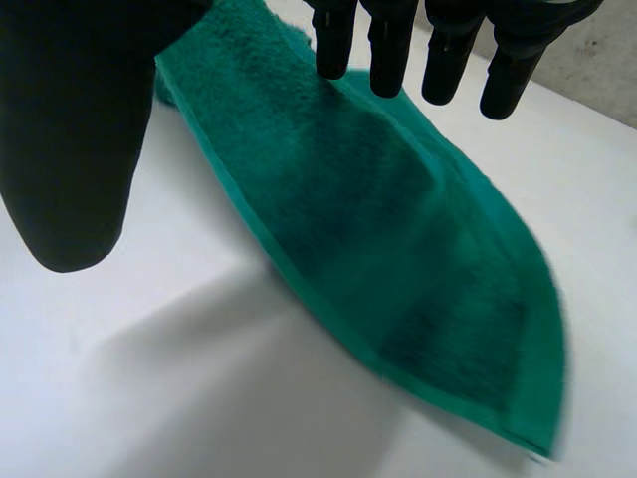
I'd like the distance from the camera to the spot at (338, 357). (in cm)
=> 16.6 cm
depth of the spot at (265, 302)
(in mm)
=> 177 mm
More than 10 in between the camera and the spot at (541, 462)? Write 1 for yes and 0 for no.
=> 0
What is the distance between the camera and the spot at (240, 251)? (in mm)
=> 193 mm
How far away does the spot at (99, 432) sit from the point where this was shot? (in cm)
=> 13.1 cm
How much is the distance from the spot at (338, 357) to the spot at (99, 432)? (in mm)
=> 91 mm
